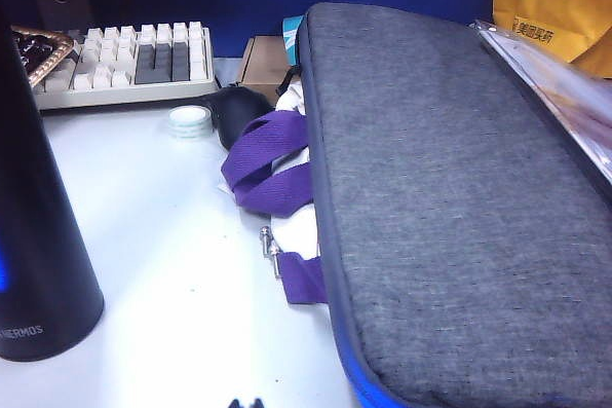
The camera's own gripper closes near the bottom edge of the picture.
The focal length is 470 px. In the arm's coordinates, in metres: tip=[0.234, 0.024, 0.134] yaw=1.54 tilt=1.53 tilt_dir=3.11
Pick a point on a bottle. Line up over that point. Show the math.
Bottle: at (27, 285)
Going straight down, the gripper lands: below the picture
Offset right in the picture ~ -0.128 m
Offset up in the picture ~ 0.116 m
Picture right, in the arm's axes = (cos(yaw), sin(yaw)) = (cos(1.54), sin(1.54)) = (0.031, 1.000)
Picture up, in the arm's axes = (-sin(yaw), cos(yaw)) = (-1.000, 0.031)
Move = offset right * picture right + offset up * picture up = -0.128 * (0.031, 1.000) + 0.116 * (-1.000, 0.031) = (-0.120, -0.124) m
New position = tip + move = (0.234, 0.024) + (-0.120, -0.124) = (0.114, -0.100) m
Distance to move = sqrt((-0.120)**2 + (-0.124)**2) = 0.173 m
Lined up already (within 0.02 m)? 0.173 >= 0.02, so no
